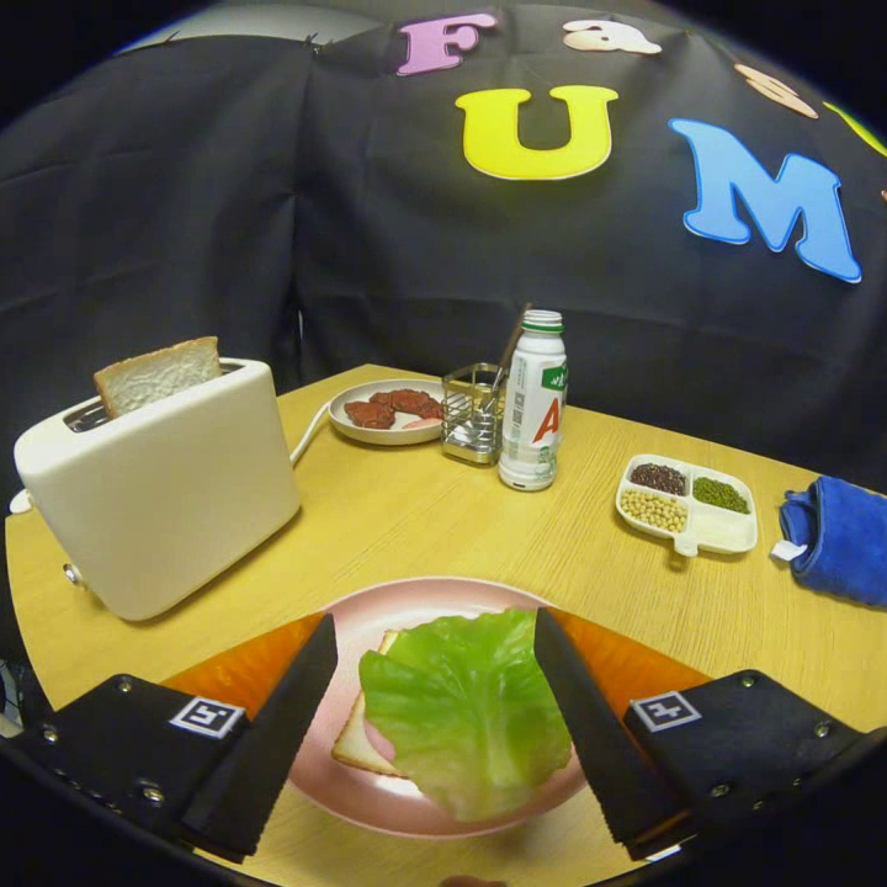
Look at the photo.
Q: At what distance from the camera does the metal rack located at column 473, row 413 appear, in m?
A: Its depth is about 0.450 meters.
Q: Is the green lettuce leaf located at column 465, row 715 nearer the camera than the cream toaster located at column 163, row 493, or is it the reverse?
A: Looks like the green lettuce leaf.
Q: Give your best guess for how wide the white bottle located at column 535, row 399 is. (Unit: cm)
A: Close to 5.7 centimeters.
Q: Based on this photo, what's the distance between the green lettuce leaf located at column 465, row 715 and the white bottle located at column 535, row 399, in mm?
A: Around 305 millimeters.
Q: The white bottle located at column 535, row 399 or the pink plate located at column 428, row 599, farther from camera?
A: I think the white bottle.
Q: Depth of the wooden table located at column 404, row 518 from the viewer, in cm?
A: The depth is 37.9 centimeters.
